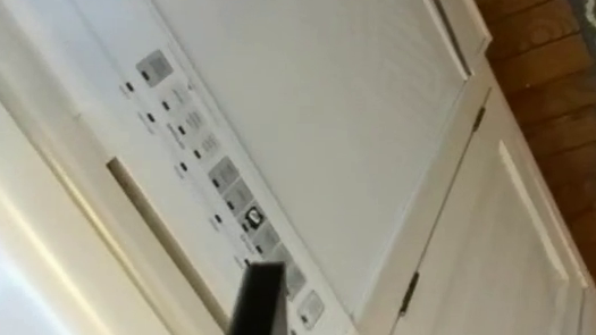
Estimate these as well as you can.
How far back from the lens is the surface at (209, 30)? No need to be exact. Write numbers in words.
Sixty-one centimetres
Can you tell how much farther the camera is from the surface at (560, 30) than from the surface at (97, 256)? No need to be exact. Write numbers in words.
Seventy-nine centimetres
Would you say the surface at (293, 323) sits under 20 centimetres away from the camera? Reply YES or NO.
NO
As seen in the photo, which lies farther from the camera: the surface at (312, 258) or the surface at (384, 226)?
The surface at (384, 226)
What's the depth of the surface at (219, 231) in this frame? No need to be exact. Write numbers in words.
Fifty-four centimetres
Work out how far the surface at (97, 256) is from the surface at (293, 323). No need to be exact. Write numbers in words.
Twenty centimetres
